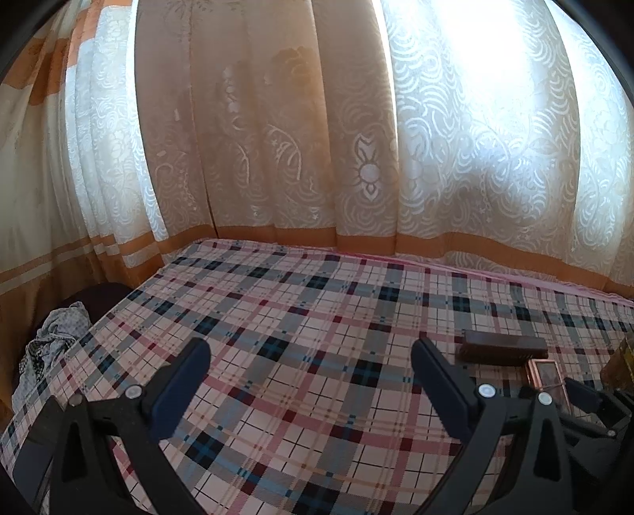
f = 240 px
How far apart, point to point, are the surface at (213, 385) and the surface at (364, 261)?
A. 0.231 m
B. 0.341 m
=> A
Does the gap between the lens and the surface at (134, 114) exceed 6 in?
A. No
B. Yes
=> B
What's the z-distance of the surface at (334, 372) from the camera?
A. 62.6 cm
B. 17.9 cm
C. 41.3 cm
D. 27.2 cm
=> B
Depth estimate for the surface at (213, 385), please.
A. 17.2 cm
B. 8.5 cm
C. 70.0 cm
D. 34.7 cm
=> A
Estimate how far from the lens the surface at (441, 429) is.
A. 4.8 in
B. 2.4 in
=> A
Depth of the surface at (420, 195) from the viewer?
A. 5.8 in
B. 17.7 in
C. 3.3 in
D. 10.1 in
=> D
